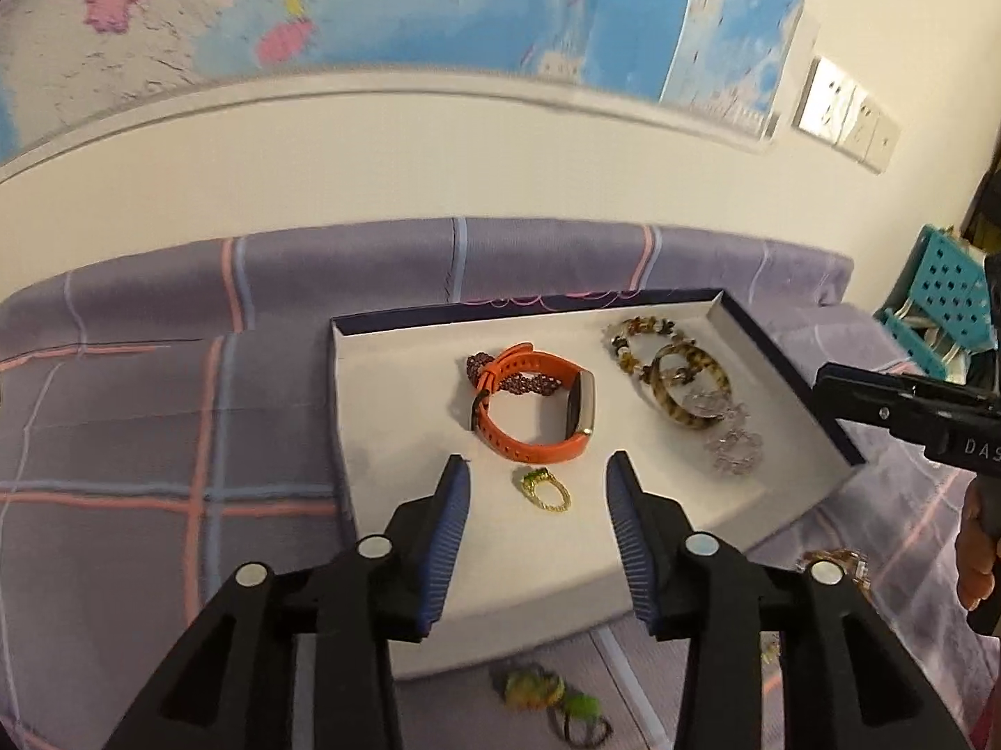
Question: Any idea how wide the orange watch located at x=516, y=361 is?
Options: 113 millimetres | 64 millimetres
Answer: 64 millimetres

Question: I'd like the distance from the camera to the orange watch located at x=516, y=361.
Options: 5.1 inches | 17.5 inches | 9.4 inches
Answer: 9.4 inches

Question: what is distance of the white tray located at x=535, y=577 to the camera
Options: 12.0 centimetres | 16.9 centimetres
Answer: 16.9 centimetres

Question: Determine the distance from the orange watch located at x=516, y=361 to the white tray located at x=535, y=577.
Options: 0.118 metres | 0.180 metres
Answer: 0.118 metres

